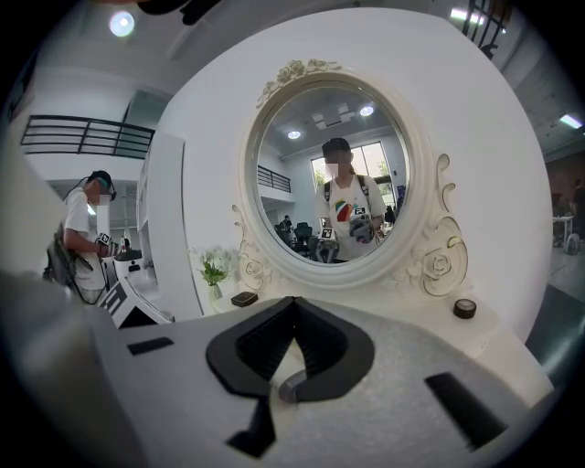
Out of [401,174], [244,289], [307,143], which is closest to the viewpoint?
[401,174]

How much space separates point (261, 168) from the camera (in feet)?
1.47

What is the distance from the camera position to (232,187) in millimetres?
487

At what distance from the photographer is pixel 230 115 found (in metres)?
0.49

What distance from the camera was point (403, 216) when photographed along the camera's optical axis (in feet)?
0.80

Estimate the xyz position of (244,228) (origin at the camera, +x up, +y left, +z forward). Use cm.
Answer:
(0.9, 17.1, 45.4)

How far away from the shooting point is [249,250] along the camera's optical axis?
452 mm

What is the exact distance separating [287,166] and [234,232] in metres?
0.30

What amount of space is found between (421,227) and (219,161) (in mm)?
741

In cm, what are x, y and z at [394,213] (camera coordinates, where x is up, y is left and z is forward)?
(4.0, -22.8, 27.2)

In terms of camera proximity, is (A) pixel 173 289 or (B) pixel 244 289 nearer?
(B) pixel 244 289

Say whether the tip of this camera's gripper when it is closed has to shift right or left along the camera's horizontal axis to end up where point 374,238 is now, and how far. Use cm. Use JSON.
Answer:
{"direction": "right", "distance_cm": 19.7}

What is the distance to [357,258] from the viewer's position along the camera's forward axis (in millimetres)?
322

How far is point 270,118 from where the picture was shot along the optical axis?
40.2 centimetres

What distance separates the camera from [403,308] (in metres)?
0.24

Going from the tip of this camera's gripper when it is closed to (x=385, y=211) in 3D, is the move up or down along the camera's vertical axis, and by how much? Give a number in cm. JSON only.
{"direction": "up", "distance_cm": 9.8}

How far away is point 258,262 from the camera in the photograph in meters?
0.43

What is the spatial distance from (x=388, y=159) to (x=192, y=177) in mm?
983

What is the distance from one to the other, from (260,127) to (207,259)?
49.4 cm

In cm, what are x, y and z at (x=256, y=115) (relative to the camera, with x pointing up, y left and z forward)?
(39.6, 13.1, 38.1)

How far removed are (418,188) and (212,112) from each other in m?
1.03

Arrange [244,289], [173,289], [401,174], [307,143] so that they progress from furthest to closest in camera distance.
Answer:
[173,289]
[244,289]
[307,143]
[401,174]

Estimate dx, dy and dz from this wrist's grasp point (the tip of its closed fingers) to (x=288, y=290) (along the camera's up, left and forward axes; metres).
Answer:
(-0.128, 0.011, 0.292)

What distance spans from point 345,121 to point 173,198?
112.6 centimetres

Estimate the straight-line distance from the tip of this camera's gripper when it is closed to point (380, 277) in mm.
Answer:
268

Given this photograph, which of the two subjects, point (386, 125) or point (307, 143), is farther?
point (307, 143)

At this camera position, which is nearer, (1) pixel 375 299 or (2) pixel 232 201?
(1) pixel 375 299
